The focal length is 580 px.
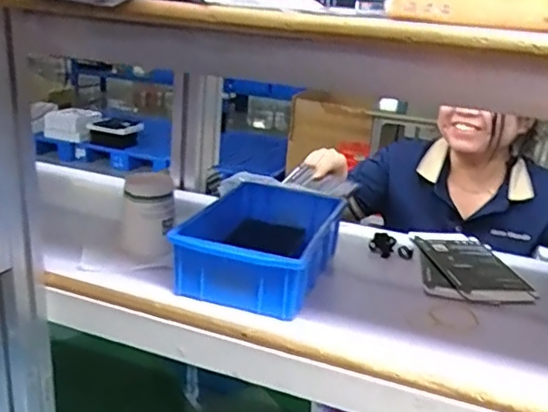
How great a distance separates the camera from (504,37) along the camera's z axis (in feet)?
1.105

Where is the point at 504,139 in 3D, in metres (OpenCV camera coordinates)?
(0.419, -0.121, 1.060)

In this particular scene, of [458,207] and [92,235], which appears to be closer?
[92,235]

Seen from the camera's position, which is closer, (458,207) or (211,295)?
(211,295)

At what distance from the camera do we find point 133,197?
602mm

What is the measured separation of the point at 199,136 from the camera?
827 mm

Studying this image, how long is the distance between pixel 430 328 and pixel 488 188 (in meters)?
0.687

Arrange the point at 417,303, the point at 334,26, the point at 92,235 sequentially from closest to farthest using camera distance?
the point at 334,26, the point at 417,303, the point at 92,235

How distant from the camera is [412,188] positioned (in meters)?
1.180

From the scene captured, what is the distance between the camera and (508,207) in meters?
1.137

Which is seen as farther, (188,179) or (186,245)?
(188,179)

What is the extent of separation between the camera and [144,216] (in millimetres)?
613

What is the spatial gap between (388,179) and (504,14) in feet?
2.648

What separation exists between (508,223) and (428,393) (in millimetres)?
762

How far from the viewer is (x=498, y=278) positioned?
2.047 feet

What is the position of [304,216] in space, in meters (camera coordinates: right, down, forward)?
(0.035, 0.012, 0.680)

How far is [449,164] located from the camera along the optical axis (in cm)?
114.9

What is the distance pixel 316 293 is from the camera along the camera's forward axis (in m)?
0.585

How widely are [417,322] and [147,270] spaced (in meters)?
0.272

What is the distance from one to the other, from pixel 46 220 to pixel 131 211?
4.61 inches

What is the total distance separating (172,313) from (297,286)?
0.389ft

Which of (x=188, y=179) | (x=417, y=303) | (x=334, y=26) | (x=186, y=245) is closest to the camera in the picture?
(x=334, y=26)

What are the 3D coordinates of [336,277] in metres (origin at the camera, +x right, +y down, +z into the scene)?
(0.066, 0.076, 0.619)
